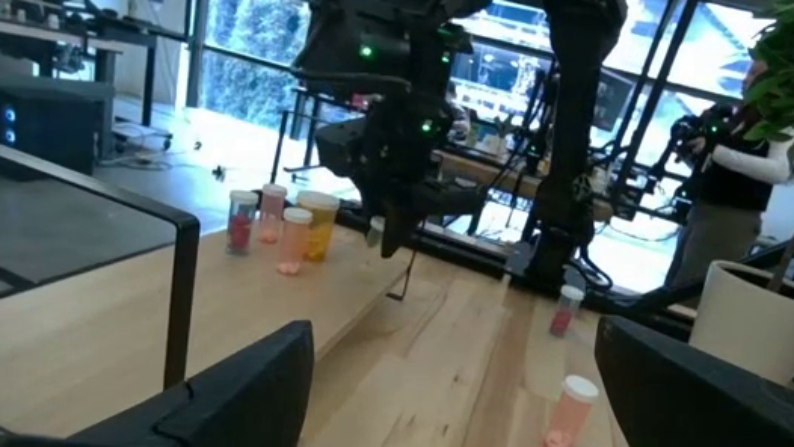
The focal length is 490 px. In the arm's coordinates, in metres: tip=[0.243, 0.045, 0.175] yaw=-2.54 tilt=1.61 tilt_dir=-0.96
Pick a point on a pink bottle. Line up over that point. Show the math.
Pink bottle: pixel (580, 393)
Spot straight below the gripper: below the picture
Gap right in the picture ≈ 0.162 m
Gap up in the picture ≈ 0.234 m
Picture right, in the arm's axes = (cos(yaw), sin(yaw)) = (cos(-2.54), sin(-2.54)) = (-0.824, -0.566)
Picture up, in the arm's axes = (-sin(yaw), cos(yaw)) = (0.566, -0.824)
Move = gap right · picture right + gap up · picture up = 0.162 · (-0.824, -0.566) + 0.234 · (0.566, -0.824) = (-0.001, -0.285) m
Target = tip + move = (0.243, 0.045) + (-0.001, -0.285) = (0.242, -0.240) m
Length of the move = √((-0.001)² + (-0.285)²) = 0.285 m
Lined up already (within 0.02 m)? 0.285 ≥ 0.02, so no
